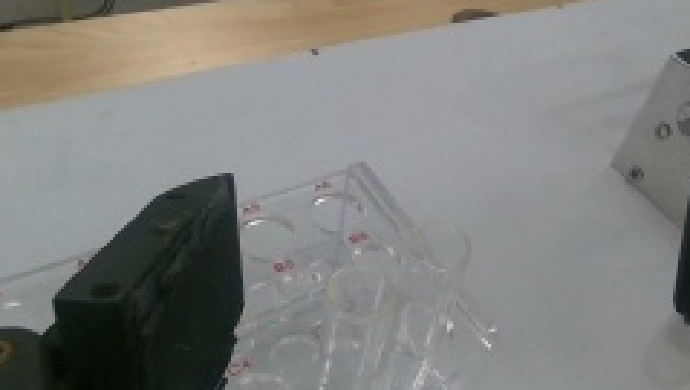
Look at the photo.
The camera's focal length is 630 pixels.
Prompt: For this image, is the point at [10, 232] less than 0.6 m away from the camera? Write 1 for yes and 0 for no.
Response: 1

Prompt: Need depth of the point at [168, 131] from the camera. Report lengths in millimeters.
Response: Approximately 321 mm

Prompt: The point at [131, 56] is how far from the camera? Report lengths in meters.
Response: Approximately 0.395 m

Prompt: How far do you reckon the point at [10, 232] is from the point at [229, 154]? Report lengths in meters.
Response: Approximately 0.100 m

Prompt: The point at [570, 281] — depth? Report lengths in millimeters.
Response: Approximately 279 mm

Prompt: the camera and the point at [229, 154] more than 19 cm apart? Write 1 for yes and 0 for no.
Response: 1

